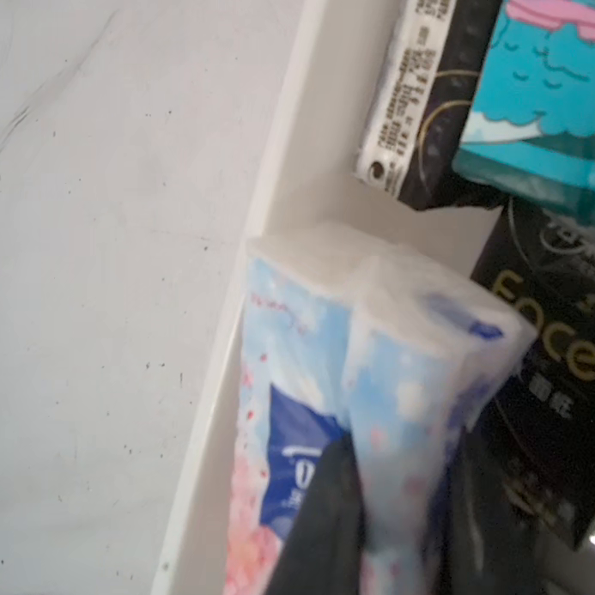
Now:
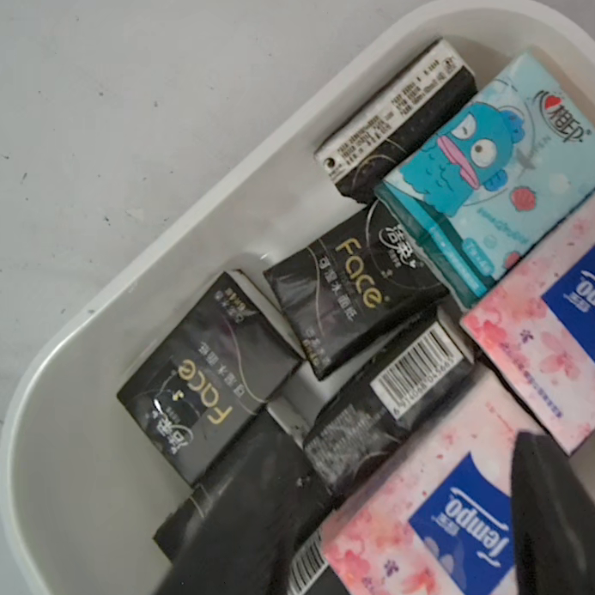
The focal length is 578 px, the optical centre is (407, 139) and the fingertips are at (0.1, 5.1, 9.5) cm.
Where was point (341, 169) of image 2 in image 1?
[397, 169]
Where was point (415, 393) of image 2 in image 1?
out of view
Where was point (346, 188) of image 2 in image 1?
[419, 196]
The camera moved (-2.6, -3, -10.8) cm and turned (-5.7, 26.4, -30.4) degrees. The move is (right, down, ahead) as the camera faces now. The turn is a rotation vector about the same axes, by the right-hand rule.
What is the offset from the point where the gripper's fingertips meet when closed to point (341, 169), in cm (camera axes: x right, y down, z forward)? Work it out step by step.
Match in image 1: (397, 169)
Lens distortion: small
With the camera's turn undone = (397, 169) rotated by (5.7, -26.4, 30.4) degrees = (121, 27)
Shift in x = 121 - 341 = -220 px
Pixels from centre = 121 - 407 = -286 px
Depth = (focal length · move right - pixels from centre · move ahead) / shift = (578 · (-2.6) - (-286) · (-10.8)) / (-220) = (-1502.8 - 3088.8) / (-220) = -4591.6 / (-220) = 20.9 cm
Right of the camera = (x - centre x) · depth / focal length = (341 - 407) · 20.9 / 578 = -2.4 cm
Down from the camera = (y - centre y) · depth / focal length = (169 - 139) · 20.9 / 578 = 1.1 cm
Offset = (right, down, depth) - fingertips = (-2.4, 1.1, 20.9) - (0.1, 5.1, 9.5) = (-2.5, -4.0, 11.4) cm
If I closed now, would that point be between the fingertips? no
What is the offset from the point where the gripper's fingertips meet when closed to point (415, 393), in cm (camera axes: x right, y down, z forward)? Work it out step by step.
Match in image 1: out of view, so can't triangulate
Depth ≈ 19.9 cm
Right of the camera ≈ 0.3 cm
Down from the camera ≈ 8.2 cm
Offset = (right, down, depth) - fingertips = (0.3, 8.2, 19.9) - (0.1, 5.1, 9.5) = (0.2, 3.1, 10.4) cm
If I closed now, would that point be between the fingertips? no
